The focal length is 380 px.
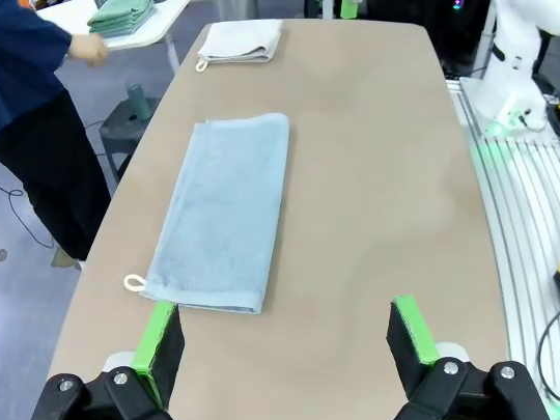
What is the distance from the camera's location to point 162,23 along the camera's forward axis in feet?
3.33

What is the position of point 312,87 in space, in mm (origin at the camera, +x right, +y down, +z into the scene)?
(65, -244, 724)

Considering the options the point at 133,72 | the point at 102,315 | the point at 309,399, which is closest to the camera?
the point at 309,399

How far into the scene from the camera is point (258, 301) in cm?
46.7

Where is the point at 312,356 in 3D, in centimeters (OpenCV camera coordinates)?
(3.8, 17.3, 42.1)

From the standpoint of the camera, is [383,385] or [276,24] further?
[276,24]

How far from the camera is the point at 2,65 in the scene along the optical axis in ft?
2.07

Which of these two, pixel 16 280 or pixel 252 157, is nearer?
pixel 252 157

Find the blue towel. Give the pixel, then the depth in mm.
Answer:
[223, 211], 558 mm

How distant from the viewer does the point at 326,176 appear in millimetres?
583

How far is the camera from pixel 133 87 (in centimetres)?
136.7

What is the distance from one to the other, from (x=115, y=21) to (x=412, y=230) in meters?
1.03

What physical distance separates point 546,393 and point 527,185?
456 mm

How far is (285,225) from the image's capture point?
0.53 meters

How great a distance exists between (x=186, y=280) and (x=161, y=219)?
0.386ft

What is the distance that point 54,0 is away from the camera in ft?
9.80

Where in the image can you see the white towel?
[240,40]

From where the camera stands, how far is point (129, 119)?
1.46 m

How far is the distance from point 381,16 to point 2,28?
186.7 centimetres
